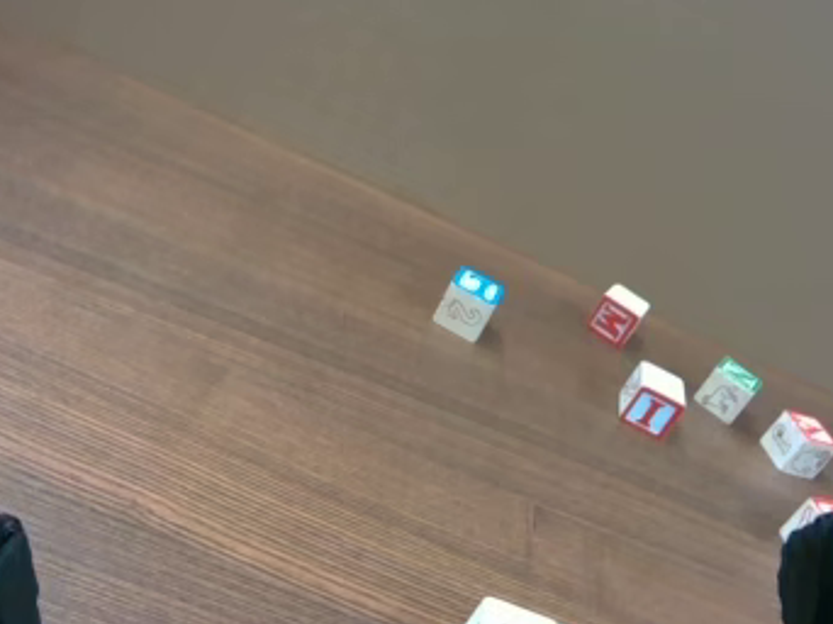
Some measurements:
**left or right for the cube at pixel <473, 298>
Options: right | left**
right

**What depth does the camera see the cube at pixel <473, 298> at?
Options: 9.8 inches | 19.0 inches**
19.0 inches

